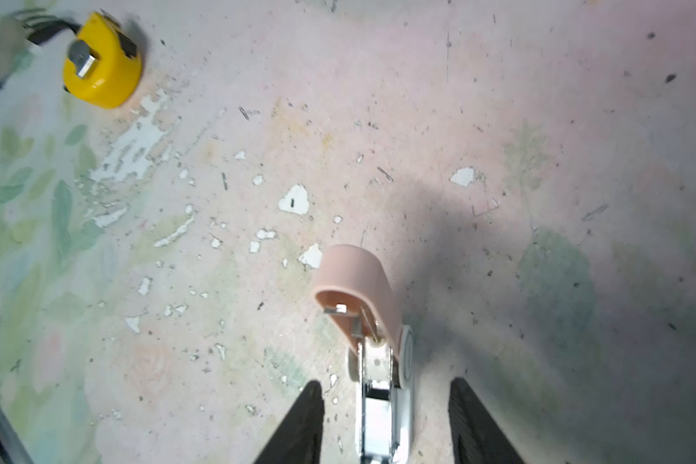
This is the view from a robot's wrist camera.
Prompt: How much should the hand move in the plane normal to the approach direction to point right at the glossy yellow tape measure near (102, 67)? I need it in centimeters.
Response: You'd move 21 cm left and 9 cm up.

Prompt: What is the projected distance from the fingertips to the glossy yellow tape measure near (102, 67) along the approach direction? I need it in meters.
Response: Approximately 0.19 m.

